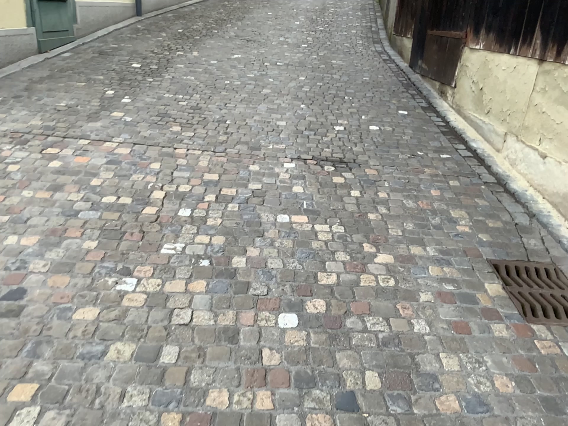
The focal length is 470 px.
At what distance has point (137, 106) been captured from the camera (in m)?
4.49

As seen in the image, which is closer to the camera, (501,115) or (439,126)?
(501,115)

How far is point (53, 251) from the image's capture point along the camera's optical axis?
7.89 feet

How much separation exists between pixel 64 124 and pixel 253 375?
121 inches

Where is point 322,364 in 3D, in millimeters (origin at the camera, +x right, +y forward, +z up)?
(168, 1870, -598)

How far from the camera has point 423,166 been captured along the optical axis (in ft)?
12.2

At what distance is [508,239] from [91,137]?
10.1 feet

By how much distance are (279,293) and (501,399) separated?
3.31ft

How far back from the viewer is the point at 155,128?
3.96 m

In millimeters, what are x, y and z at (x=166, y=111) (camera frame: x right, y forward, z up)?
(-1056, 4406, 957)

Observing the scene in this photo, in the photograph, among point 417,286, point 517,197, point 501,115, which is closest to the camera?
point 417,286

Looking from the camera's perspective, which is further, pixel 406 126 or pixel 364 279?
pixel 406 126

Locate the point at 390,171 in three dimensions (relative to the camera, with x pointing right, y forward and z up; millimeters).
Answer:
(848, 3592, 324)

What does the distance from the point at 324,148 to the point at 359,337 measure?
2.13 meters

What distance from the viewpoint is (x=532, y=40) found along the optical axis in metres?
3.58

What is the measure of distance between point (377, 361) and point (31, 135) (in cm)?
326

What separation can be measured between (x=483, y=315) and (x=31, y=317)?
6.61ft

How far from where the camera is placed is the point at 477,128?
4637 millimetres

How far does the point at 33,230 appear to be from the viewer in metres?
2.57

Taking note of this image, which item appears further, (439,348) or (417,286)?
(417,286)

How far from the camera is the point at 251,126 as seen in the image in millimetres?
4148

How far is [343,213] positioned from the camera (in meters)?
2.96

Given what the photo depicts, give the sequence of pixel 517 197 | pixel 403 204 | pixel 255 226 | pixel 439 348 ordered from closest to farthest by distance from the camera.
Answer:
pixel 439 348, pixel 255 226, pixel 403 204, pixel 517 197
